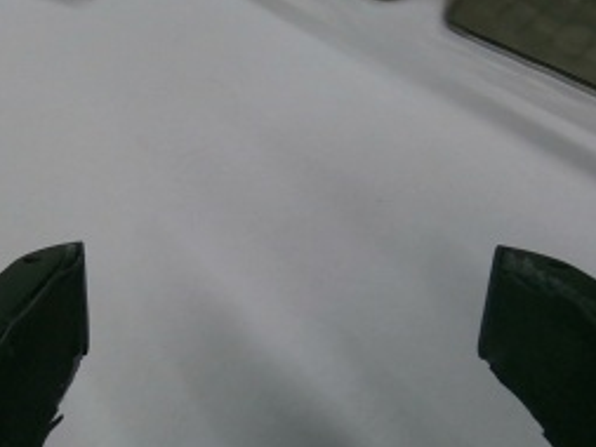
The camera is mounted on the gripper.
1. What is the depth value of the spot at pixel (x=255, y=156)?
17.5 centimeters
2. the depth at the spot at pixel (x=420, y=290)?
14.6 centimeters
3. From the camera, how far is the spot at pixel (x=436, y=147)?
17.1 centimeters
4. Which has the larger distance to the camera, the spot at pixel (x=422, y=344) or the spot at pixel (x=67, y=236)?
the spot at pixel (x=67, y=236)
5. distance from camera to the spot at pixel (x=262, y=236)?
15.8 centimeters
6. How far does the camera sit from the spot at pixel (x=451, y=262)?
15.0 centimeters
